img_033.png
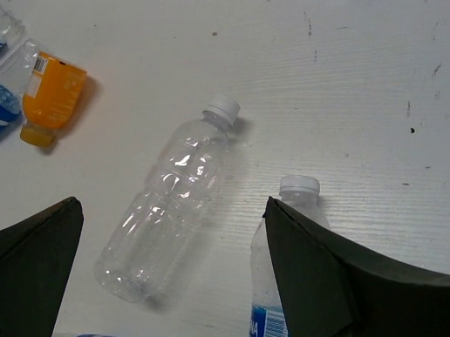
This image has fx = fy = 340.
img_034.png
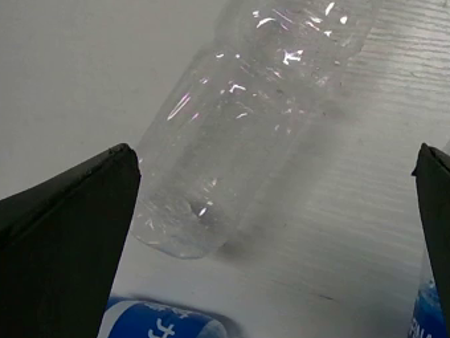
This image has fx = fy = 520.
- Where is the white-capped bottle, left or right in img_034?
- right
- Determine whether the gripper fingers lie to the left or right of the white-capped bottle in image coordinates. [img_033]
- right
